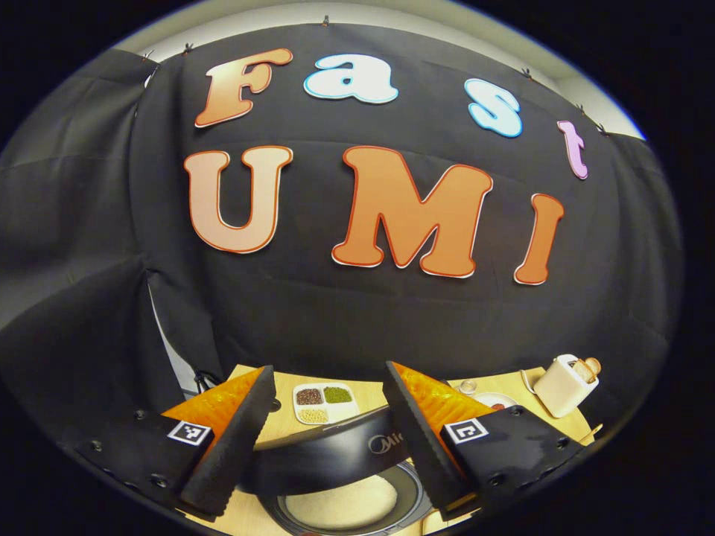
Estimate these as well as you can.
the surface at (335, 217) camera distance ... 51.6 centimetres.
depth reading for the surface at (211, 153) ... 46.5 centimetres.
depth offset the surface at (167, 353) relative to the surface at (229, 266) ... 10.8 centimetres.
lens-to-surface at (378, 105) distance ... 43.5 centimetres.
the surface at (465, 295) distance from lens ... 57.5 centimetres.
the surface at (229, 266)–the surface at (335, 217) distance ... 32.4 centimetres.
